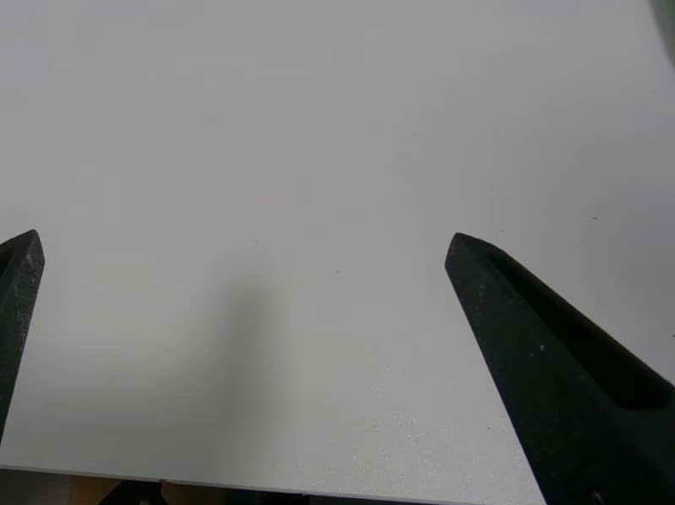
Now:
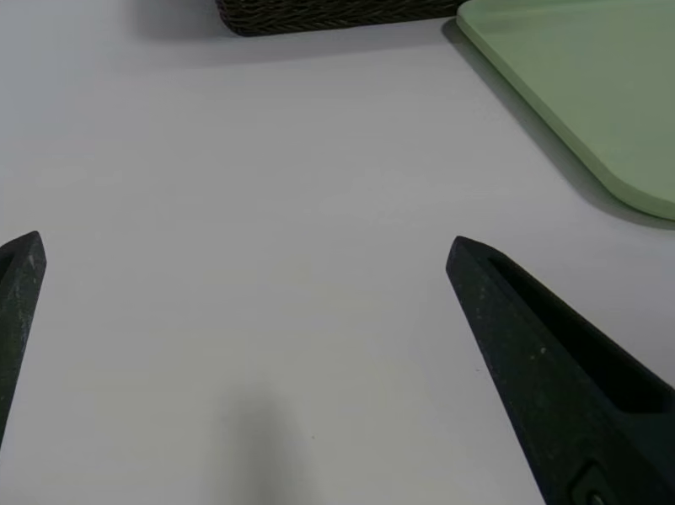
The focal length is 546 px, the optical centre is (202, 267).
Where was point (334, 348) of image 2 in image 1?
[376, 196]
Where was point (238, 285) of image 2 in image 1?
[291, 115]
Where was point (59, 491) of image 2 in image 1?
[105, 294]
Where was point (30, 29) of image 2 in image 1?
out of view
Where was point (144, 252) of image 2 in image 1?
[195, 60]
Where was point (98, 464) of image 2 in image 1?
[141, 275]
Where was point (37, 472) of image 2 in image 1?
[84, 275]
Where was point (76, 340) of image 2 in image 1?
[121, 150]
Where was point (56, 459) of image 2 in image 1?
[102, 266]
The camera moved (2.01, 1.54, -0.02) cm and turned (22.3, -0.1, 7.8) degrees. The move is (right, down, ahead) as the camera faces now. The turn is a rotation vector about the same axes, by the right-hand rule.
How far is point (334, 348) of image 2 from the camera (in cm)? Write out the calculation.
Same point in image 1: (376, 196)
Lens distortion: small
Corrected for the turn = (376, 196) rotated by (-22.3, 0.1, -7.8) degrees = (383, 387)
Parallax in x = 383 - 334 = 49 px
Pixels from centre = 383 - 202 = 181 px
Depth = (focal length * move right - pixels from centre * move ahead) / parallax = (546 * 2.01 - 181 * (-0.02)) / 49 = (1097.46 - (-3.62)) / 49 = 1101.08 / 49 = 22.5 cm
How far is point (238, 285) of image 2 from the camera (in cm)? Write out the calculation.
Same point in image 1: (291, 115)
Lens distortion: small
Corrected for the turn = (291, 115) rotated by (-22.3, 0.1, -7.8) degrees = (283, 321)
Parallax in x = 283 - 238 = 45 px
Pixels from centre = 283 - 202 = 81 px
Depth = (focal length * move right - pixels from centre * move ahead) / parallax = (546 * 2.01 - 81 * (-0.02)) / 45 = (1097.46 - (-1.62)) / 45 = 1099.08 / 45 = 24.4 cm
